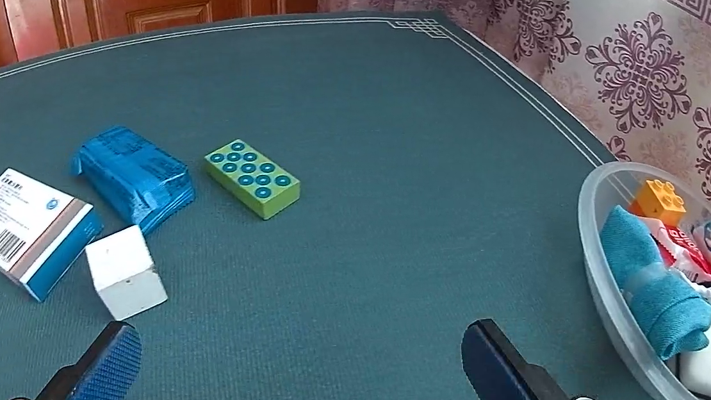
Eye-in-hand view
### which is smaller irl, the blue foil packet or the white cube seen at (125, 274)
white cube

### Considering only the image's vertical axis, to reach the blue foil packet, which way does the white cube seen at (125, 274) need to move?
up

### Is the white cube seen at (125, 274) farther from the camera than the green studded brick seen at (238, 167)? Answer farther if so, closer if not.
closer

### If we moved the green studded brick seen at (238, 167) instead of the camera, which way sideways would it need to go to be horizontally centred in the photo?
right

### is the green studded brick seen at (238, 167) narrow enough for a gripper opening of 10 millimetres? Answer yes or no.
no

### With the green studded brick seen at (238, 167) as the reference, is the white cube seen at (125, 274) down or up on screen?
down

